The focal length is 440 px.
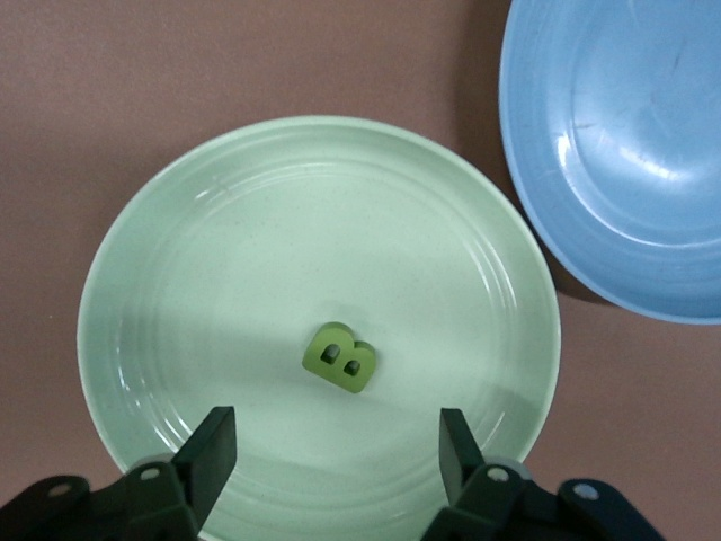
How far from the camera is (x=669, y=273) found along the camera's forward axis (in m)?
0.197

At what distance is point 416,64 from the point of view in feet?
0.598

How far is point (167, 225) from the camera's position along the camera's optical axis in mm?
177

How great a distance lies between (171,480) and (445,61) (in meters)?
0.179

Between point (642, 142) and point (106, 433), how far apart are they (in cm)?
26.2

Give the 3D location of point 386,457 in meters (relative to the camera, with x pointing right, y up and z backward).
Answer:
(0.011, -0.090, -0.216)

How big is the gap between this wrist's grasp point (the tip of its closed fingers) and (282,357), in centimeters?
5.3

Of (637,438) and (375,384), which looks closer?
(375,384)

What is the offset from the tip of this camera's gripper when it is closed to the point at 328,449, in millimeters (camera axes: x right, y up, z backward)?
(-7, -23, -50)

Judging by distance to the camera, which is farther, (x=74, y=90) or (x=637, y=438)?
(x=637, y=438)

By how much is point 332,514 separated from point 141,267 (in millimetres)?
148

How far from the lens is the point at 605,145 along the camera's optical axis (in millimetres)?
189

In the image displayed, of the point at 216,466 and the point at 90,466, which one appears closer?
the point at 216,466

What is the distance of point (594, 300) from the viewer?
209 millimetres

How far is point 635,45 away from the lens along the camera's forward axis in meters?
0.180

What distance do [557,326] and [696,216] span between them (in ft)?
0.294

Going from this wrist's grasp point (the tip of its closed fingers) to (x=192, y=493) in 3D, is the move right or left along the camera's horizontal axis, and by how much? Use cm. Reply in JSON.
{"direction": "left", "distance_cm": 3.6}

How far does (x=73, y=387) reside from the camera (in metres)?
0.206

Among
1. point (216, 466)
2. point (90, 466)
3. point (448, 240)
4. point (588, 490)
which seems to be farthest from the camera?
point (90, 466)

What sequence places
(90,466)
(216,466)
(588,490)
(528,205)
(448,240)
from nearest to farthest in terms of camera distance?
(588,490), (216,466), (528,205), (448,240), (90,466)

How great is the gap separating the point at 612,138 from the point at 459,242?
0.265 ft

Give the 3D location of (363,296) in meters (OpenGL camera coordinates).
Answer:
(0.000, -0.010, -0.198)

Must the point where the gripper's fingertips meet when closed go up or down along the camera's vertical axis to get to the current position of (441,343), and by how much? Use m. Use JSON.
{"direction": "up", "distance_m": 0.030}

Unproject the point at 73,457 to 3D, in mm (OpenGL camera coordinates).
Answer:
(-144, -90, -214)

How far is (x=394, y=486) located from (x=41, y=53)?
24.6 cm

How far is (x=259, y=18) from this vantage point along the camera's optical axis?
175mm

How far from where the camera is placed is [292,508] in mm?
214
